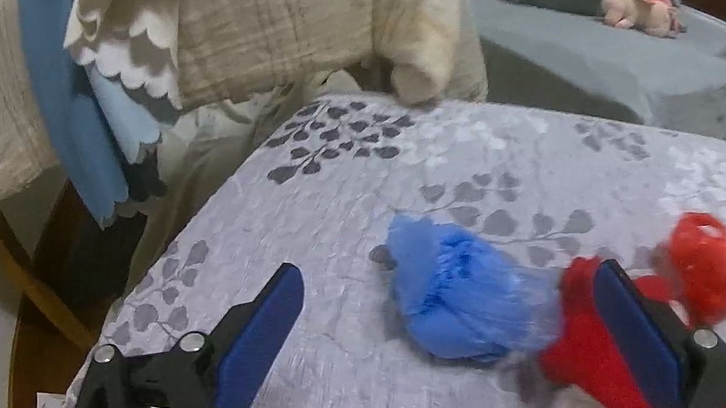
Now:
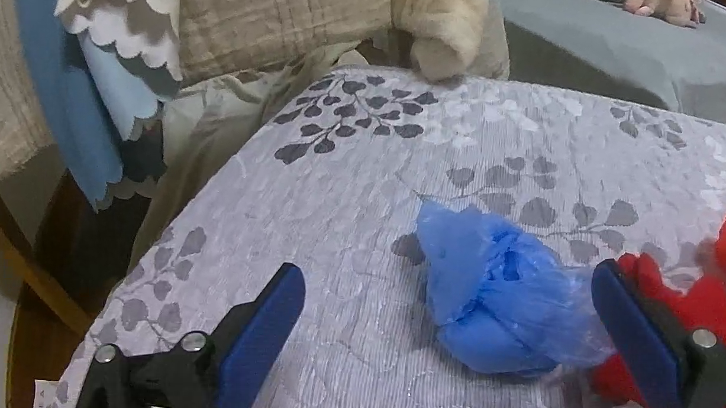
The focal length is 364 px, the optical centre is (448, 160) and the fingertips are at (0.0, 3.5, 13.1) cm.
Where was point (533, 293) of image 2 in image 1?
[482, 289]
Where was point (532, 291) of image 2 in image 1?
[481, 287]
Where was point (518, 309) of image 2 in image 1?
[470, 302]
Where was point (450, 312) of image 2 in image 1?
[413, 305]
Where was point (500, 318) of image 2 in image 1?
[455, 310]
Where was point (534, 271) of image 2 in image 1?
[483, 270]
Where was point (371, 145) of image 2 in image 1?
[353, 165]
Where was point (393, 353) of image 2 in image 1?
[370, 343]
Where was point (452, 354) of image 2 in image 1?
[420, 344]
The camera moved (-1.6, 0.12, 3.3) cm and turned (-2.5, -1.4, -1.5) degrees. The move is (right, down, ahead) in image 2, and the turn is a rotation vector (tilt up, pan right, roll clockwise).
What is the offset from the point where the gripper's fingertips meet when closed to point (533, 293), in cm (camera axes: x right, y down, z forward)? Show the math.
In image 1: (482, 289)
Lens distortion: too large to triangulate
Estimated depth ~ 14.1 cm
Right of the camera ~ 3.5 cm
Down from the camera ~ 5.5 cm
From the fingertips = (right, down, depth) - fingertips = (3.5, 5.5, 14.1) - (0.0, 3.5, 13.1) = (3.5, 2.0, 1.0) cm
If I closed now, would that point be between the fingertips? no
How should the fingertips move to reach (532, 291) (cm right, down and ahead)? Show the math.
In image 1: (481, 287)
Lens distortion: too large to triangulate
Estimated depth ~ 14.2 cm
Right of the camera ~ 3.5 cm
Down from the camera ~ 5.4 cm
From the fingertips = (right, down, depth) - fingertips = (3.5, 5.4, 14.2) - (0.0, 3.5, 13.1) = (3.5, 1.9, 1.1) cm
If I closed now, would that point be between the fingertips? no
